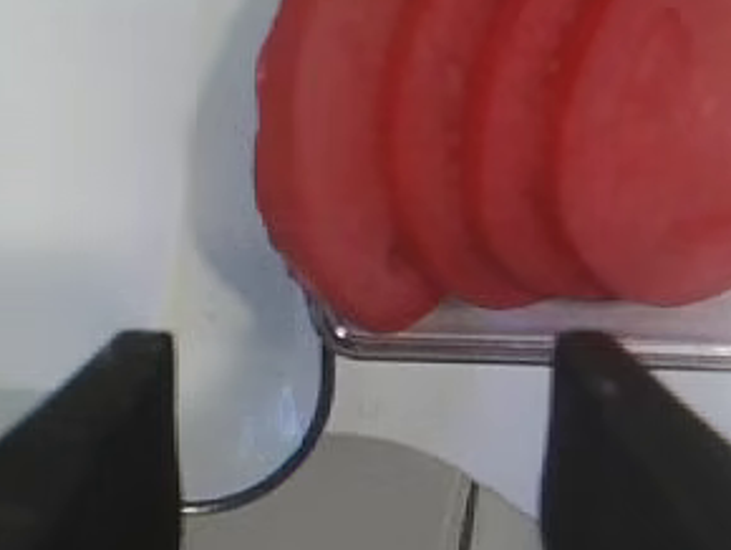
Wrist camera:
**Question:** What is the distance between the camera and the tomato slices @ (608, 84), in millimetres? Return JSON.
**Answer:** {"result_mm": 196}

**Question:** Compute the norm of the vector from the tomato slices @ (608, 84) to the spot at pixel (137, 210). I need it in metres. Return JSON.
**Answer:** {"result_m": 0.109}

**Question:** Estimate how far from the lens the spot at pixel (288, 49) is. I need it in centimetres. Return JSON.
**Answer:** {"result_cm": 18.1}

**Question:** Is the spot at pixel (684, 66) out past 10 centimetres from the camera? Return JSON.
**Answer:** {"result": true}

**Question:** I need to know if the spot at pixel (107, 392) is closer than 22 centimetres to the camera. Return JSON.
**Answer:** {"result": true}

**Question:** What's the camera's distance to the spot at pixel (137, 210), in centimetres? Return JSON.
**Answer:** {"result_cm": 25.9}

